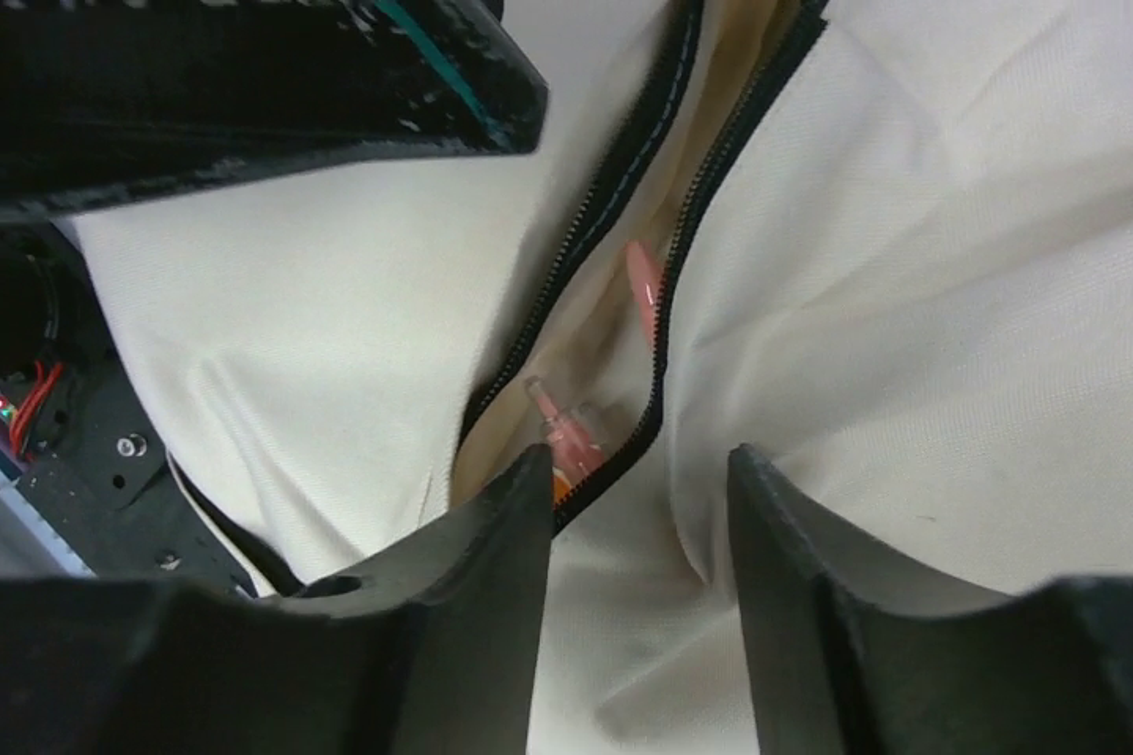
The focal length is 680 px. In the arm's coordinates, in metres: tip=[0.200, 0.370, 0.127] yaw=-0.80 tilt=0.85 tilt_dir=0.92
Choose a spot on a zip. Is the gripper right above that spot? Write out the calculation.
Zip: pixel (661, 315)
Going straight down, the gripper lands at: (653, 444)
Offset right in the picture ~ 0.002 m
Offset up in the picture ~ 0.032 m
Picture right, in the arm's axes = (cos(yaw), sin(yaw)) = (cos(-0.80), sin(-0.80)) = (0.697, -0.717)
Picture up, in the arm's axes = (-sin(yaw), cos(yaw)) = (0.717, 0.697)
Move = offset right * picture right + offset up * picture up = 0.002 * (0.697, -0.717) + 0.032 * (0.717, 0.697) = (0.024, 0.021) m
New position = tip + move = (0.200, 0.370) + (0.024, 0.021) = (0.224, 0.391) m
Length of the move = sqrt(0.024**2 + 0.021**2) = 0.032 m
Lined up (within 0.02 m)? 0.032 >= 0.02, so no
